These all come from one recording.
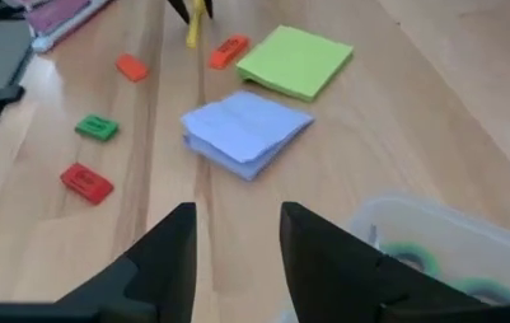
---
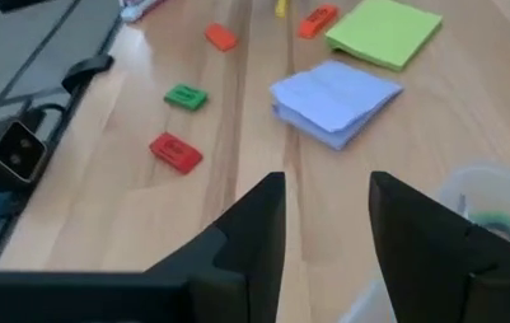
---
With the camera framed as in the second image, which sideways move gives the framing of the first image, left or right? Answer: Right
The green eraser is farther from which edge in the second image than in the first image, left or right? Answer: Left
